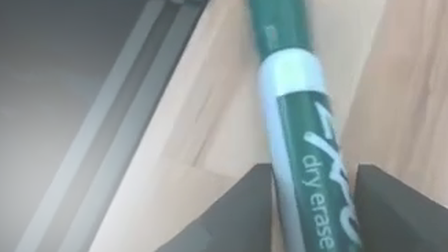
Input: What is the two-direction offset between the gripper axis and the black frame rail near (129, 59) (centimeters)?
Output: left 5.1; up 2.3
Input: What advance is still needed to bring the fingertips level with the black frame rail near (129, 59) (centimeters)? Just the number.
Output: 2.4
